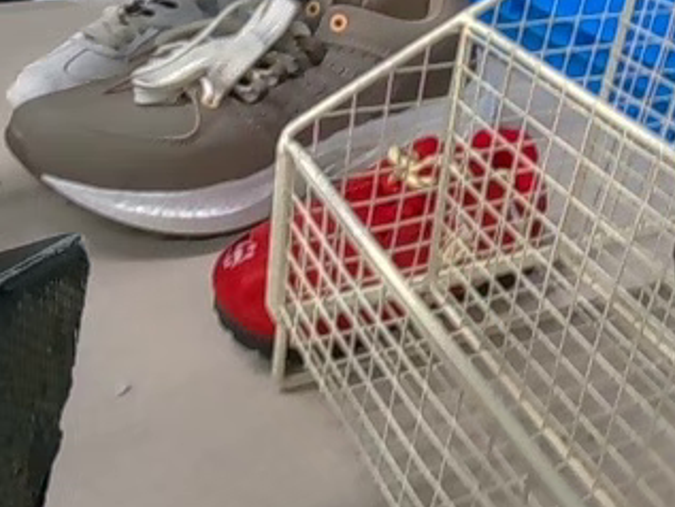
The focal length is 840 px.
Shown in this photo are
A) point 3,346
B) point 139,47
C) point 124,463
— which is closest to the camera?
point 3,346

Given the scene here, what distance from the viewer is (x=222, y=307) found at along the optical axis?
32.9 cm

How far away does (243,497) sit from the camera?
11.17 inches

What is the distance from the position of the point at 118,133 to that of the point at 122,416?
0.403ft

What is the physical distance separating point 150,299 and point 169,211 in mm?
39

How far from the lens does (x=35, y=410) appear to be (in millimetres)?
84

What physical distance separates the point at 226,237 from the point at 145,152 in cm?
6.5

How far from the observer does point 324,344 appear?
305 millimetres

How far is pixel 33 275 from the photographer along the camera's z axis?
0.084m

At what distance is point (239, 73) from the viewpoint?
0.360 m

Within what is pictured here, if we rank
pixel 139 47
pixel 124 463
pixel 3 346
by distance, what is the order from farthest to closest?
1. pixel 139 47
2. pixel 124 463
3. pixel 3 346

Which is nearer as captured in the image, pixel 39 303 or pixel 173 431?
pixel 39 303

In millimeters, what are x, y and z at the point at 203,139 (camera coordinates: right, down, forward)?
(-60, -50, 359)

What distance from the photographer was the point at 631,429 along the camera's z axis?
316 millimetres

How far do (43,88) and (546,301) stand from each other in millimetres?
279

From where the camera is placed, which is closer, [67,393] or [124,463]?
[67,393]

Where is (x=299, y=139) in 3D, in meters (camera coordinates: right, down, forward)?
(-0.013, -0.037, 0.269)

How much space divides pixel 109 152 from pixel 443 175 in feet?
0.486

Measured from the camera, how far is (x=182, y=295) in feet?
1.197

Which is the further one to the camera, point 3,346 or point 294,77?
point 294,77

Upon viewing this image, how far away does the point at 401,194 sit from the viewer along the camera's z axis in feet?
1.034

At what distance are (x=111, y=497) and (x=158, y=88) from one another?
0.560 feet

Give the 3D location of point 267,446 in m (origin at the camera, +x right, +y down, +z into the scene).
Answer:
(-0.026, 0.068, 0.302)
